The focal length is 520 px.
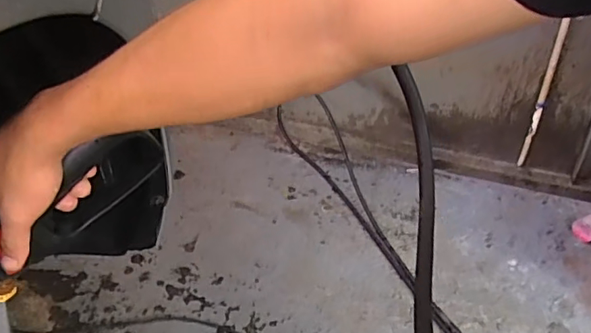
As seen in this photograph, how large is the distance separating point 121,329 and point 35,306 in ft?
0.823

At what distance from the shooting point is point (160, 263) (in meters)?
1.460

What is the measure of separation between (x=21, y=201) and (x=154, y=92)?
5.87 inches

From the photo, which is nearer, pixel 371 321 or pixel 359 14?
pixel 359 14

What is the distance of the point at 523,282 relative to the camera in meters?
1.399

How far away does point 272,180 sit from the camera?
1.725 metres

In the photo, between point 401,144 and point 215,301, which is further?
point 401,144

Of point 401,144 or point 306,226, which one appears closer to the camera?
point 306,226

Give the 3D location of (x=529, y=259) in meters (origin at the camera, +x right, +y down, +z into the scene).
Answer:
(0.653, 0.261, 1.463)

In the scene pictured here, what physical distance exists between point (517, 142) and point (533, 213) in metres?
0.240

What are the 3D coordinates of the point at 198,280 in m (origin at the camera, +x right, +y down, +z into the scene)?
(-0.269, 0.317, 1.416)

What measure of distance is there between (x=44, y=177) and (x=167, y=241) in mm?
1164

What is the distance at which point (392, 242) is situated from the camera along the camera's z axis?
1.524 m

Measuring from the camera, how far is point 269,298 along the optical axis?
1.370 metres

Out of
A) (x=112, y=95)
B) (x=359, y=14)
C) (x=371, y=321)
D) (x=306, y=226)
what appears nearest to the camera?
(x=359, y=14)

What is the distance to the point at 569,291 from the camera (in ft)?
4.522

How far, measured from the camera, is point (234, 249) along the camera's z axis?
1.507 meters

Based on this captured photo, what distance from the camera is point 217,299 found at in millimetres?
1369

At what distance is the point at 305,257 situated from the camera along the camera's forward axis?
148.8cm

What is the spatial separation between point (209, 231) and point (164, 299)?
269mm

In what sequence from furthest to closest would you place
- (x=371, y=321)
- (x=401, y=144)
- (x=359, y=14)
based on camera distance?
(x=401, y=144), (x=371, y=321), (x=359, y=14)

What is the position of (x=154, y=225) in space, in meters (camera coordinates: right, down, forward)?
(-0.238, 0.101, 0.859)

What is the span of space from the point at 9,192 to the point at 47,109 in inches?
3.10
